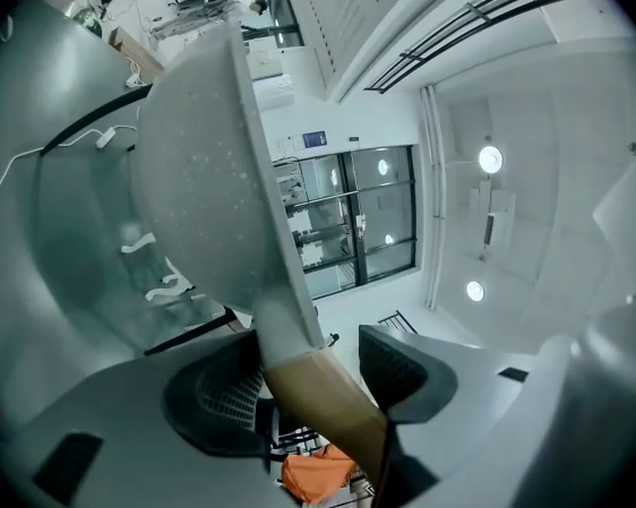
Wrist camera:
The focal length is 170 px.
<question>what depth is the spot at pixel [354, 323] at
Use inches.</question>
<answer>172.9in</answer>
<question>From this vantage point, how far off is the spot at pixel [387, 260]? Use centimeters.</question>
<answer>426.5cm</answer>
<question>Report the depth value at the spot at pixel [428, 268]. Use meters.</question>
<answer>4.222m</answer>
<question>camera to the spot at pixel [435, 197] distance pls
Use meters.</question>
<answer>3.342m</answer>
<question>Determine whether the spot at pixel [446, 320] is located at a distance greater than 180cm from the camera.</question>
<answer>Yep</answer>
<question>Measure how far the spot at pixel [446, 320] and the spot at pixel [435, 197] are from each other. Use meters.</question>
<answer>3.393m</answer>
